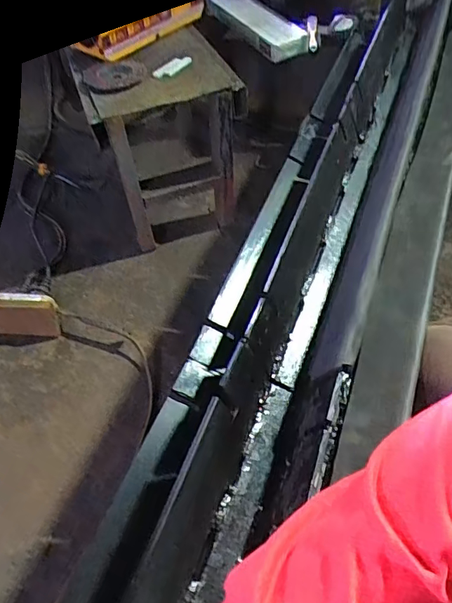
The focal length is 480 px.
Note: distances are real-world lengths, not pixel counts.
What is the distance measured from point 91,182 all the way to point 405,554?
955 millimetres

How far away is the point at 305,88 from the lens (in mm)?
1015

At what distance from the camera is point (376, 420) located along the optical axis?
0.42 metres

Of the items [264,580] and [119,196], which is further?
[119,196]

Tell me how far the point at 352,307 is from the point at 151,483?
0.764 ft

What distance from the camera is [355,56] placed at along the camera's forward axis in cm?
80.3

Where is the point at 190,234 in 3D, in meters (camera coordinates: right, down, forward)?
(-0.070, -0.133, 0.946)

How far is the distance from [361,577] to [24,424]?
0.63 m

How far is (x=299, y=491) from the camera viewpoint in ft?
1.11

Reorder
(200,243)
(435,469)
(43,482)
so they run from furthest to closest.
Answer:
(200,243)
(43,482)
(435,469)

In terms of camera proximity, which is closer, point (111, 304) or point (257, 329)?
point (257, 329)

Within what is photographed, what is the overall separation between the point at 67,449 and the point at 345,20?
0.88m

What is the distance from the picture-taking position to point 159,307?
0.84 metres

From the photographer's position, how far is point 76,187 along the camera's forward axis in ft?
3.39

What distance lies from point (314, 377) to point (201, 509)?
5.63 inches

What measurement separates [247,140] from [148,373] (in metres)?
0.59

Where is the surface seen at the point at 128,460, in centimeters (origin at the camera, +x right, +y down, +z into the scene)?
(-13.8, 22.4, 67.1)

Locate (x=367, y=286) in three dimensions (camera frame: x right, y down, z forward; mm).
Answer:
(127, -14, 431)

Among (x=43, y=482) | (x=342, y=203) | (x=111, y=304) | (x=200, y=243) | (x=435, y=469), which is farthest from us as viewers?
(x=200, y=243)

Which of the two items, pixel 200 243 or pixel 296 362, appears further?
pixel 200 243

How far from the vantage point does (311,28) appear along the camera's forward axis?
0.91 metres

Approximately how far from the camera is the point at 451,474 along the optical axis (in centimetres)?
21.9

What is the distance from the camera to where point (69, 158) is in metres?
1.10
